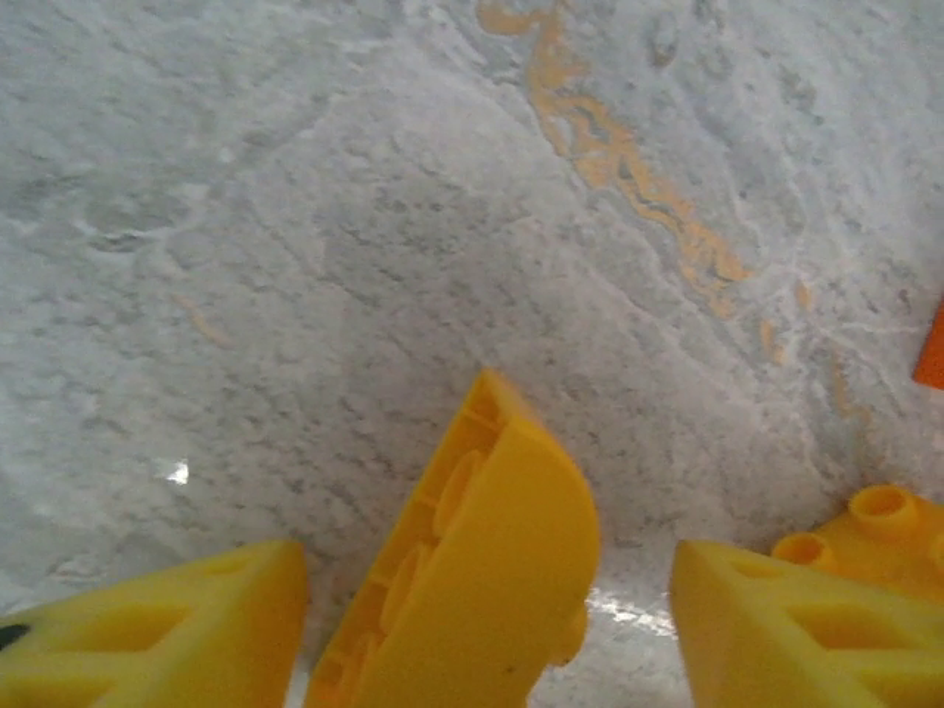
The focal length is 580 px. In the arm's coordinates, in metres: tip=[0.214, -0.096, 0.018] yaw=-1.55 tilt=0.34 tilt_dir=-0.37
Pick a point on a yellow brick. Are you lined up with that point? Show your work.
Yellow brick: pixel (487, 546)
Where the gripper would land: (487, 572)
Gap right in the picture ≈ -0.003 m
Gap up in the picture ≈ 0.015 m
Picture right, in the arm's axes = (cos(yaw), sin(yaw)) = (cos(-1.55), sin(-1.55)) = (0.021, -1.000)
Picture up, in the arm's axes = (-sin(yaw), cos(yaw)) = (1.000, 0.021)
Move = gap right × picture right + gap up × picture up = -0.003 × (0.021, -1.000) + 0.015 × (1.000, 0.021) = (0.015, 0.003) m
Target = tip + move = (0.214, -0.096) + (0.015, 0.003) = (0.229, -0.093) m
Distance to move = √(0.015² + 0.003²) = 0.015 m
Lined up (within 0.02 m)? 0.015 < 0.02, so yes
